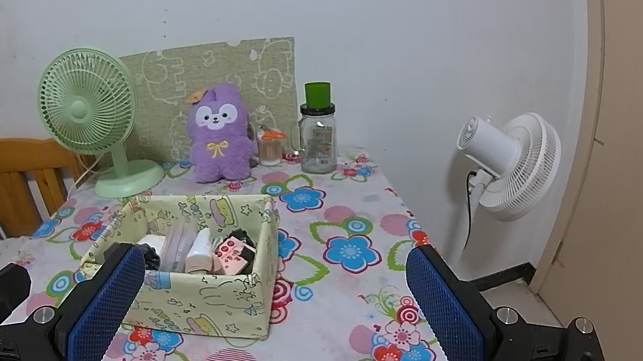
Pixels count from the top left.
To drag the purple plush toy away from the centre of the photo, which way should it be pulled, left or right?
left
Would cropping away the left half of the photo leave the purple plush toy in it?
no
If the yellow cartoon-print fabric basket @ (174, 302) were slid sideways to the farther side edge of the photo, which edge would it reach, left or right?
right
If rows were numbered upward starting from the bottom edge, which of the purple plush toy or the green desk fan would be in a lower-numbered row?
the purple plush toy
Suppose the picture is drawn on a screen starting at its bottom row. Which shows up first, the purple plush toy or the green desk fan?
the purple plush toy
